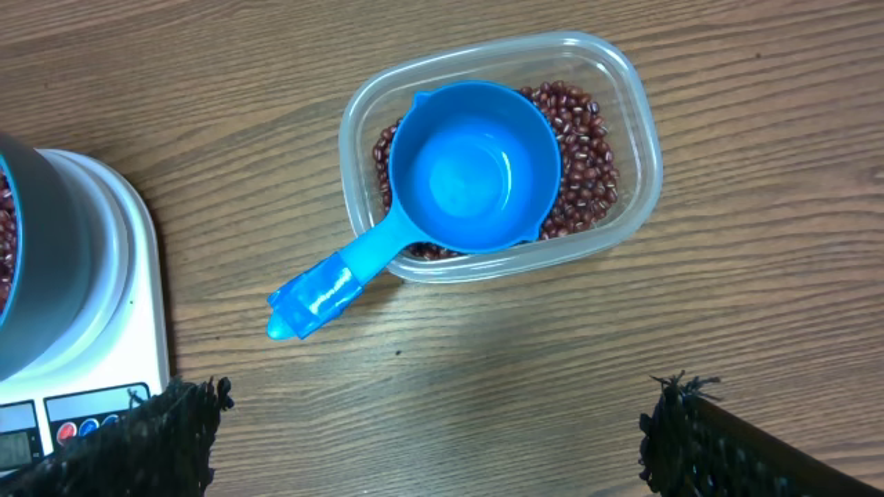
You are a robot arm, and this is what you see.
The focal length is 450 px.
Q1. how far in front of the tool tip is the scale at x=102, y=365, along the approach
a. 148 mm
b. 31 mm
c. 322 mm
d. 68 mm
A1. a. 148 mm

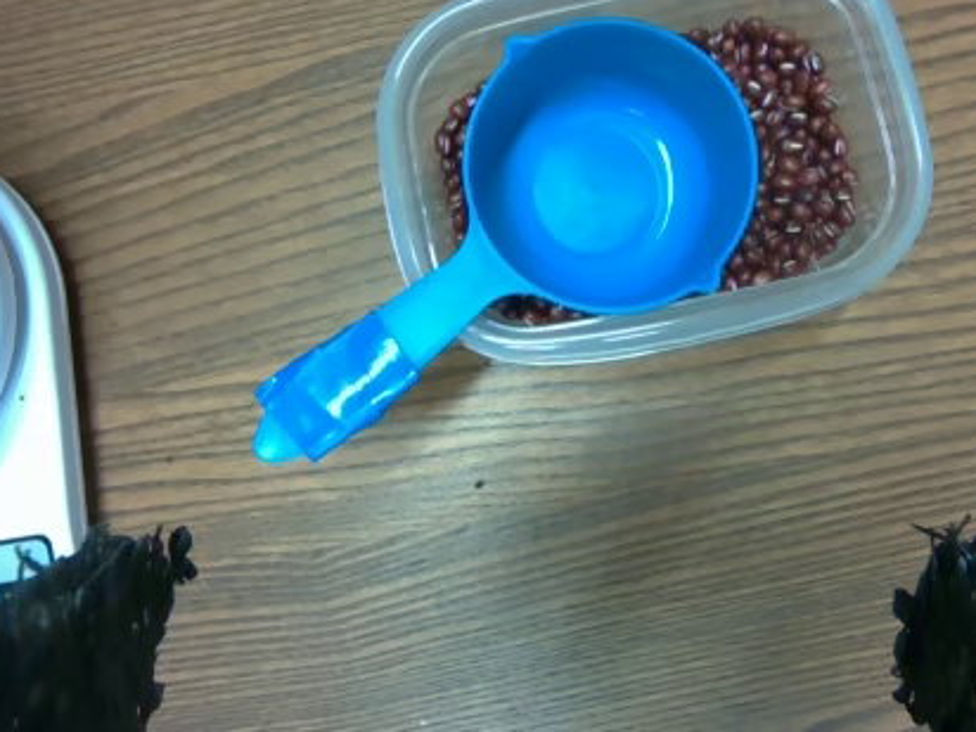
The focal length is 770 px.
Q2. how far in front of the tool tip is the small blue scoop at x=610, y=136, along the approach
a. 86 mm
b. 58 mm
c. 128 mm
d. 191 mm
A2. d. 191 mm

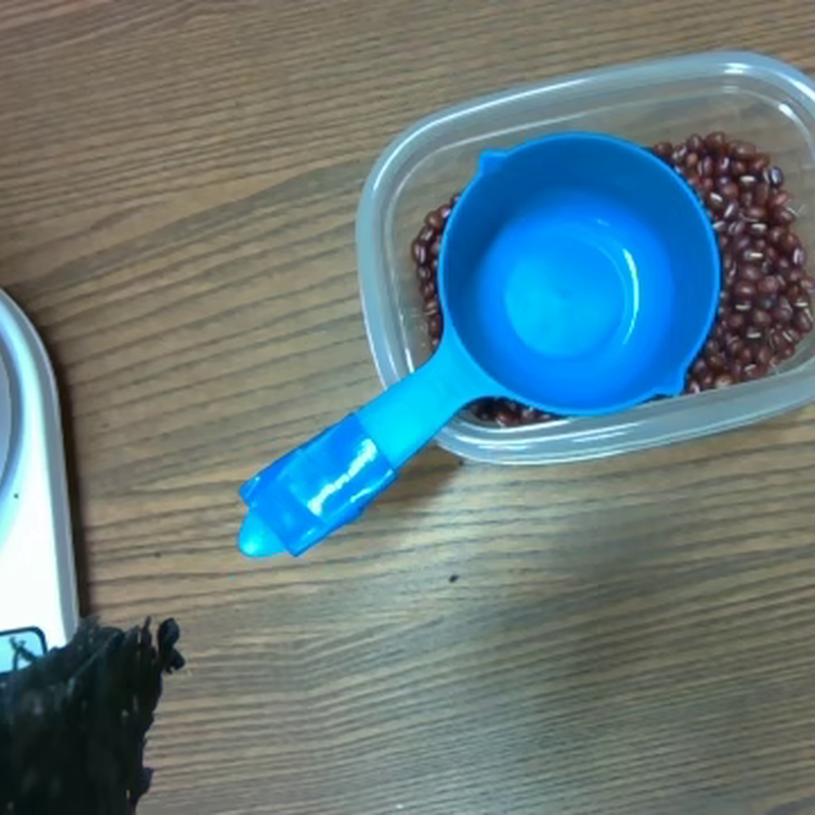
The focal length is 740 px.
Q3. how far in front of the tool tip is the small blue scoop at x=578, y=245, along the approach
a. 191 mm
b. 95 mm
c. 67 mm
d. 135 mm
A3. a. 191 mm

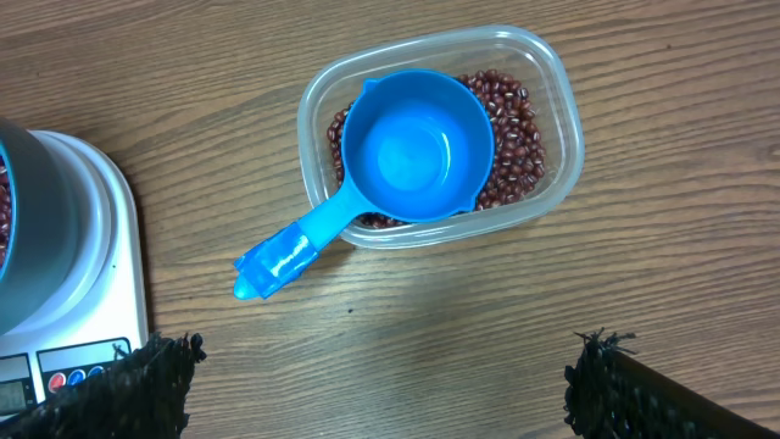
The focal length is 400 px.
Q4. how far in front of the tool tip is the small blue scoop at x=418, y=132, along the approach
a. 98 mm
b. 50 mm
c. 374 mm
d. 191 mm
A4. d. 191 mm

